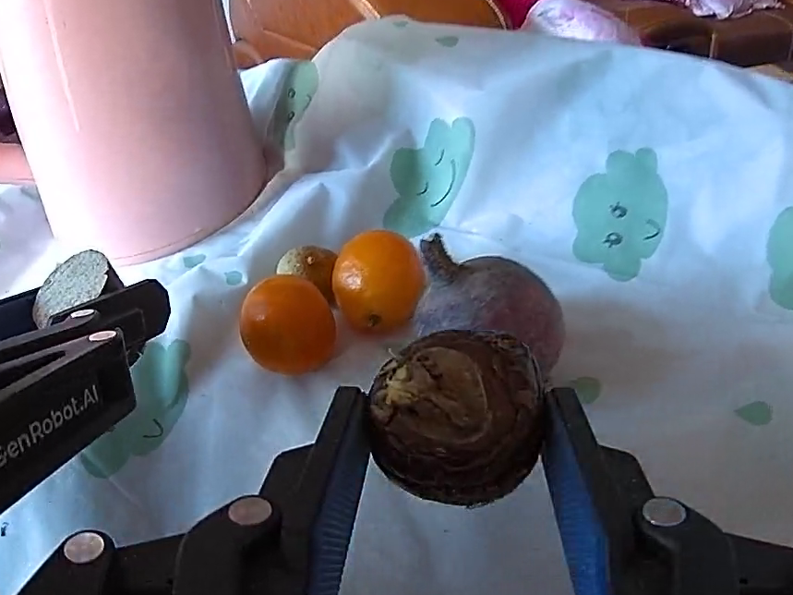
In the real world, how wide is the dark brown husked fruit at column 456, row 418? Tell me briefly. -> About 3.5 cm, judging by the image.
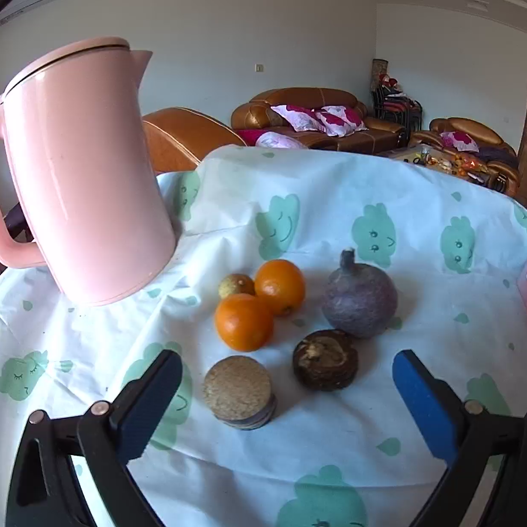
In the real world, how wide is the dark brown fruit at column 326, row 357? Tell me briefly. -> About 3.7 cm, judging by the image.
